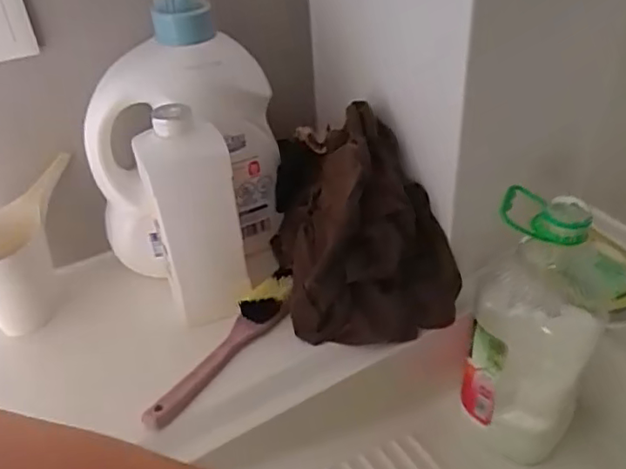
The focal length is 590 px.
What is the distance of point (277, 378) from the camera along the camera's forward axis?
1.965 ft

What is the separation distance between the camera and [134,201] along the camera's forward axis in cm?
65.1

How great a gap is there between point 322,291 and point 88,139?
282 millimetres

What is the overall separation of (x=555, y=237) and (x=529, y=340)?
10.9cm

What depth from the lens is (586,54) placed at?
0.577 metres

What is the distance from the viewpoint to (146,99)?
23.64 inches

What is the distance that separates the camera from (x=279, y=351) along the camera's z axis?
614 millimetres

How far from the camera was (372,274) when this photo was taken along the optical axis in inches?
23.79

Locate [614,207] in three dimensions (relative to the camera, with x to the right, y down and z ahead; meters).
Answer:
(0.345, -0.031, 0.655)

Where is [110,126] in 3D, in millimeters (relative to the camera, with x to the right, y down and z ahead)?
(-203, -109, 614)

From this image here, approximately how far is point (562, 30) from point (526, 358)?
0.318 metres

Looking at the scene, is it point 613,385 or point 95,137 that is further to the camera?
point 95,137

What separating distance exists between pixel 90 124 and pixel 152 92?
0.235 ft

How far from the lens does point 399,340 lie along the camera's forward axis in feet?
2.051

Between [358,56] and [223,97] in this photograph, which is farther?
[358,56]

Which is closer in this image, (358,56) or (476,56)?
(476,56)

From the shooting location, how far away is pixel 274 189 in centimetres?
69.1

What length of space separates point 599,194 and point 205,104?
1.460 feet

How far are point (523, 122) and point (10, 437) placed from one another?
21.10 inches

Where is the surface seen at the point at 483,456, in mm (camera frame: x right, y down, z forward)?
(180, 234, 614)

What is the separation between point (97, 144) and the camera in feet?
2.053
